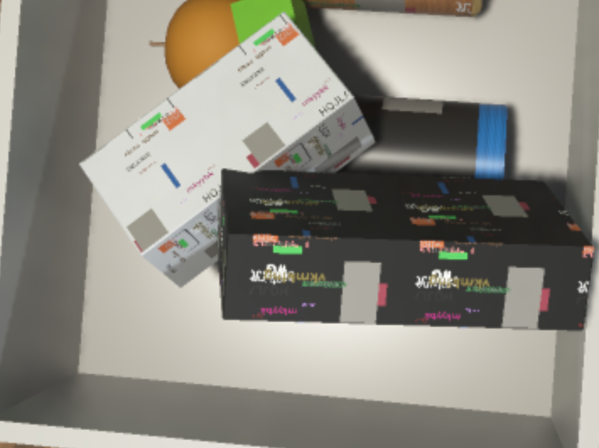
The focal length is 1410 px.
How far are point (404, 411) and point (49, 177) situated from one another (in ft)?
0.78

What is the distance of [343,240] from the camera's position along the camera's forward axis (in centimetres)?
60.6

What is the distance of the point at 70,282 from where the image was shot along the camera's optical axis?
81.5 centimetres

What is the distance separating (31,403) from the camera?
0.74 metres

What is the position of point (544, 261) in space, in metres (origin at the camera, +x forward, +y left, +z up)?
(0.617, -0.107, -0.016)

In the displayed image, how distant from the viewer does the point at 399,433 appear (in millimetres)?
734

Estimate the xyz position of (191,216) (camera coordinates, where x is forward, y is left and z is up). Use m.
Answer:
(0.681, 0.052, 0.004)

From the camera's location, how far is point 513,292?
621 mm

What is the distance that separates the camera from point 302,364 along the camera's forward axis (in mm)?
838

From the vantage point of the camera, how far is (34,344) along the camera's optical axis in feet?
2.48

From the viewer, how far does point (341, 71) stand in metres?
0.83

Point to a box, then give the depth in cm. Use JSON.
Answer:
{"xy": [399, 251], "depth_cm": 61.0}
